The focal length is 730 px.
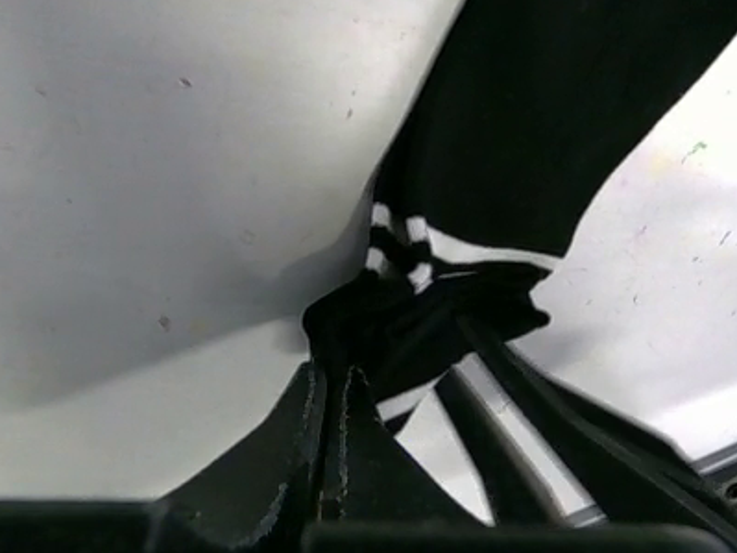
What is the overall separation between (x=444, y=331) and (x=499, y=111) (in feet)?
0.178

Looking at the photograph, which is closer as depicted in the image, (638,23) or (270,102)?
(270,102)

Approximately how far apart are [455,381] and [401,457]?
0.294 ft

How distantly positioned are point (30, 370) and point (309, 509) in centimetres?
8.2

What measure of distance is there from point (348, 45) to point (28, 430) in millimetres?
98

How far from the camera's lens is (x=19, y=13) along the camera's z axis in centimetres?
9.9

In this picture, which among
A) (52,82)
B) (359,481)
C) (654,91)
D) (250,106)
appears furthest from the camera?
(654,91)

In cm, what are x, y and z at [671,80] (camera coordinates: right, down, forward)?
(7.7, -4.9, 18.4)

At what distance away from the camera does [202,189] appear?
0.133 metres

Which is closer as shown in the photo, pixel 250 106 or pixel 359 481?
pixel 359 481

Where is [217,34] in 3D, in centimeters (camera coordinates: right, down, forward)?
(-2.4, -3.9, 11.6)

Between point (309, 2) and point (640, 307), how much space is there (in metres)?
0.197

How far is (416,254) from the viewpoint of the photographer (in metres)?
0.163

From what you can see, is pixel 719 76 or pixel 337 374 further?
pixel 719 76

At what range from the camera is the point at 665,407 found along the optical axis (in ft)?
1.213

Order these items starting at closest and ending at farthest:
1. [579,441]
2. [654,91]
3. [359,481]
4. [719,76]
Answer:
[359,481], [579,441], [654,91], [719,76]

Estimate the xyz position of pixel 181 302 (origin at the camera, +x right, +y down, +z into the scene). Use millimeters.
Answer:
(-38, 5, 146)

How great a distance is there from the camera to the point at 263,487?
0.274 ft

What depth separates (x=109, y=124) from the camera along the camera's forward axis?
116 millimetres

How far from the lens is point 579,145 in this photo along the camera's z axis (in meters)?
0.178

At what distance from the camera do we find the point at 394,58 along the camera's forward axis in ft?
0.456

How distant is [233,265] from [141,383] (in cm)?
3.3

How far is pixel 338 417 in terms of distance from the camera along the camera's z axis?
0.111 metres
